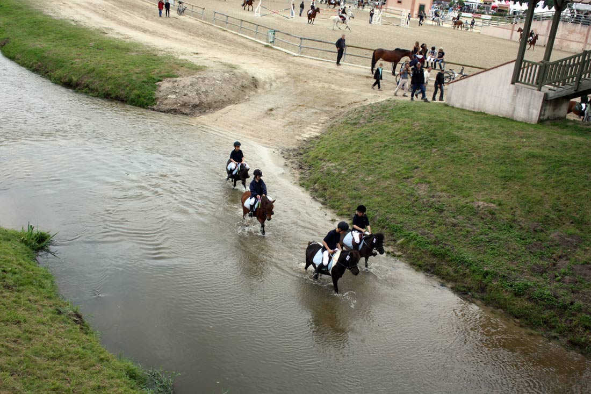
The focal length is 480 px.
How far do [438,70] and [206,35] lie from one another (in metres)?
18.1

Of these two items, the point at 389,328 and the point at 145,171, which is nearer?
the point at 389,328

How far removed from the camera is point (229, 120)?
24.2 metres

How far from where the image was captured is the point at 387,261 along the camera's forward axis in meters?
13.5

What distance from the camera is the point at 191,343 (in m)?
9.45

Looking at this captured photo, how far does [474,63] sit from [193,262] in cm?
3238

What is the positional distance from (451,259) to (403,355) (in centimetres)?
408

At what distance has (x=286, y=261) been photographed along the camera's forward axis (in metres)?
12.8

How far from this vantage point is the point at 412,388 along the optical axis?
9.08 meters

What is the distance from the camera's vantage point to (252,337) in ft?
32.3

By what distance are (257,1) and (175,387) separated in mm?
57884

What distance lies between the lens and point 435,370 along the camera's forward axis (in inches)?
378

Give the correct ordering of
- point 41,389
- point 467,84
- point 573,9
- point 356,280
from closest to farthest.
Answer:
point 41,389 → point 356,280 → point 467,84 → point 573,9

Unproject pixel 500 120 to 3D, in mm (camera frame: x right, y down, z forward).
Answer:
(8173, -3042, 19266)

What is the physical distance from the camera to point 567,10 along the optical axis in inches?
2429

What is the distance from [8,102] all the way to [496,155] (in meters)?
21.4

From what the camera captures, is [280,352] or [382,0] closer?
[280,352]

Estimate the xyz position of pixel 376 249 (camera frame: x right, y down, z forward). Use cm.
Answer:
(206, 132, 1223)

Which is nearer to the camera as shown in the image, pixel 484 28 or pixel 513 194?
pixel 513 194

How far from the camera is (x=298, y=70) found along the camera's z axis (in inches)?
1226

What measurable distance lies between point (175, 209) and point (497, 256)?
932cm

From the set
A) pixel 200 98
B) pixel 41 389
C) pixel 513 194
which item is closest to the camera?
pixel 41 389

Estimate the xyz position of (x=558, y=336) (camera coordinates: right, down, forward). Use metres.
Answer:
(5.90, 3.12, 10.84)
